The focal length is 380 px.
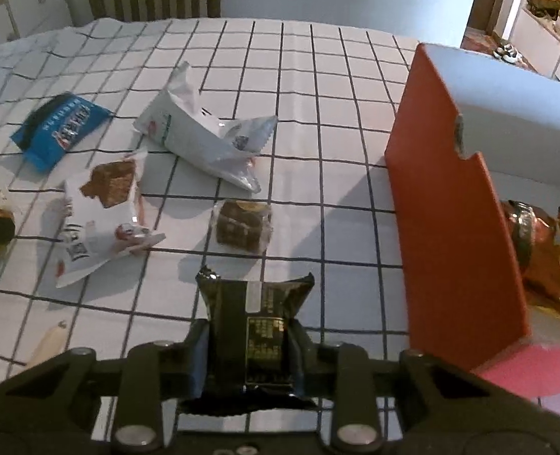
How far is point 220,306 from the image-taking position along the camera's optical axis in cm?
12.6

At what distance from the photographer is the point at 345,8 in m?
1.028

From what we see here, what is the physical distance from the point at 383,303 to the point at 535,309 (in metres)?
0.105

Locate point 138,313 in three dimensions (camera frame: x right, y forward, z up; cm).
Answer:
(-8.8, 22.0, -5.4)

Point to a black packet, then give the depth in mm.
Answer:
[253, 319], 122 mm

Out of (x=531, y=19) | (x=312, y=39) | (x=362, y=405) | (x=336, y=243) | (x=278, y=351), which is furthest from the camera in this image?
(x=531, y=19)

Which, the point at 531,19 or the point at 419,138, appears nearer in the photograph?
the point at 419,138

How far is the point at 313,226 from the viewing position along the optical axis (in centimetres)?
26.8

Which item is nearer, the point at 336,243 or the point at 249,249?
the point at 249,249

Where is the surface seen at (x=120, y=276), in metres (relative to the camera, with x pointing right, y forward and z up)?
(-0.106, 0.234, -0.033)

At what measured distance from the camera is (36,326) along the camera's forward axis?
206 millimetres

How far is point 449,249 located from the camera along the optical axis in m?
0.182

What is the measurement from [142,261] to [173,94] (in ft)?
0.462

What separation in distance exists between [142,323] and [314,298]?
0.109 metres

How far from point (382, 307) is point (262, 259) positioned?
8.5cm

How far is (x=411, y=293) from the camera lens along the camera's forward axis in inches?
9.05

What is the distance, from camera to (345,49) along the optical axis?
435mm

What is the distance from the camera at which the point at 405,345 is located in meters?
0.218
